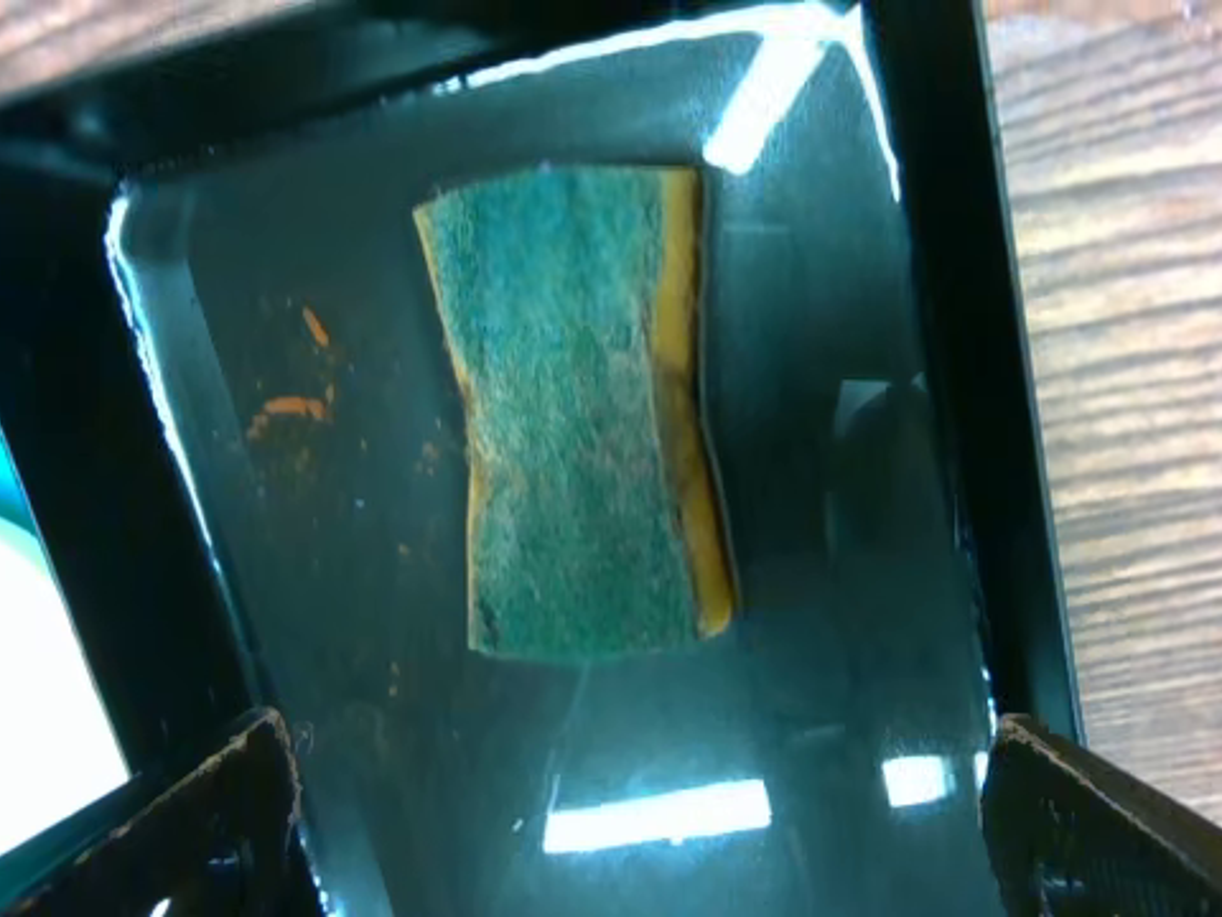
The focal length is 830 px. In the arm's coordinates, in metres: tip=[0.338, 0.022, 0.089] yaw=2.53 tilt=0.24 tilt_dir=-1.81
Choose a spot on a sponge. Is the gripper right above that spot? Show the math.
Sponge: at (584, 406)
Spot straight below the gripper: (667, 563)
Error right in the picture ~ -0.016 m
Error up in the picture ~ 0.030 m
Picture right, in the arm's axes = (cos(yaw), sin(yaw)) = (cos(2.53), sin(2.53)) = (-0.819, 0.574)
Picture up, in the arm's axes = (-sin(yaw), cos(yaw)) = (-0.574, -0.819)
Move = error right * picture right + error up * picture up = -0.016 * (-0.819, 0.574) + 0.030 * (-0.574, -0.819) = (-0.004, -0.034) m
New position = tip + move = (0.338, 0.022) + (-0.004, -0.034) = (0.334, -0.012) m
Distance to move = sqrt((-0.004)**2 + (-0.034)**2) = 0.034 m
Lined up (within 0.02 m)? 0.034 >= 0.02, so no
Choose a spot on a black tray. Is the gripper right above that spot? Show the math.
Black tray: at (846, 383)
Spot straight below the gripper: (667, 563)
Error right in the picture ~ 0.037 m
Error up in the picture ~ 0.033 m
Picture right, in the arm's axes = (cos(yaw), sin(yaw)) = (cos(2.53), sin(2.53)) = (-0.819, 0.574)
Picture up, in the arm's axes = (-sin(yaw), cos(yaw)) = (-0.574, -0.819)
Move = error right * picture right + error up * picture up = 0.037 * (-0.819, 0.574) + 0.033 * (-0.574, -0.819) = (-0.049, -0.006) m
New position = tip + move = (0.338, 0.022) + (-0.049, -0.006) = (0.289, 0.016) m
Distance to move = sqrt((-0.049)**2 + (-0.006)**2) = 0.049 m
Lined up (within 0.02 m)? 0.049 >= 0.02, so no
